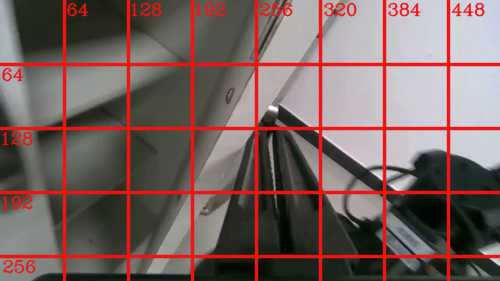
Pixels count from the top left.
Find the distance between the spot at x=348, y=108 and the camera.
107.9 centimetres
